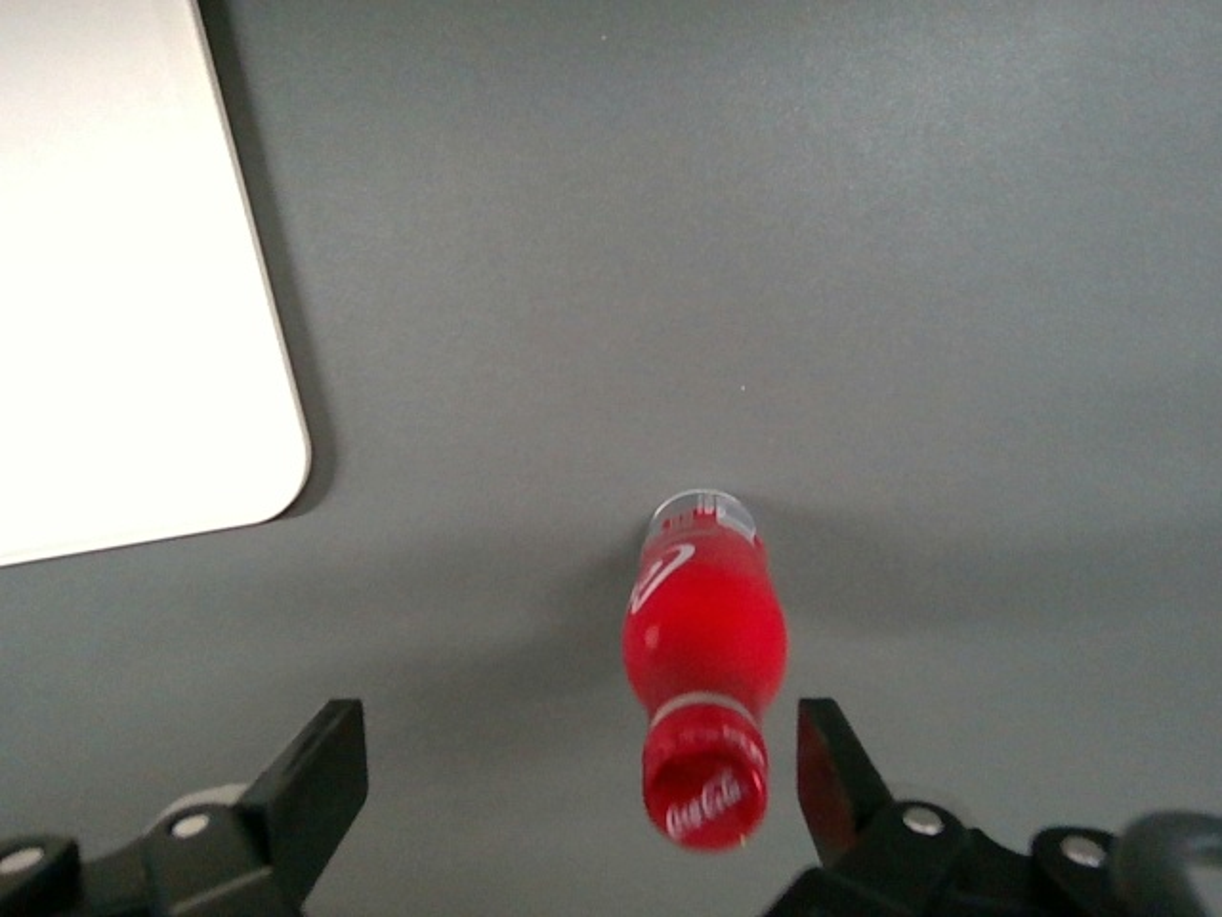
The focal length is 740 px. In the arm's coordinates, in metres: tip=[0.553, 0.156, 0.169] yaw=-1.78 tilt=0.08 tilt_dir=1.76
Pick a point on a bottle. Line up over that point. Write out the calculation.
Bottle: at (701, 660)
Going straight down, the gripper lands at: (627, 518)
Error right in the picture ≈ 0.028 m
Error up in the picture ≈ -0.004 m
Picture right, in the arm's axes = (cos(yaw), sin(yaw)) = (cos(-1.78), sin(-1.78)) = (-0.208, -0.978)
Picture up, in the arm's axes = (-sin(yaw), cos(yaw)) = (0.978, -0.208)
Move = error right * picture right + error up * picture up = 0.028 * (-0.208, -0.978) + (-0.004) * (0.978, -0.208) = (-0.010, -0.027) m
Target = tip + move = (0.553, 0.156) + (-0.010, -0.027) = (0.543, 0.129) m
Distance to move = sqrt((-0.010)^2 + (-0.027)^2) = 0.029 m
Lined up before moving (within 0.02 m)? 0.029 >= 0.02, so no
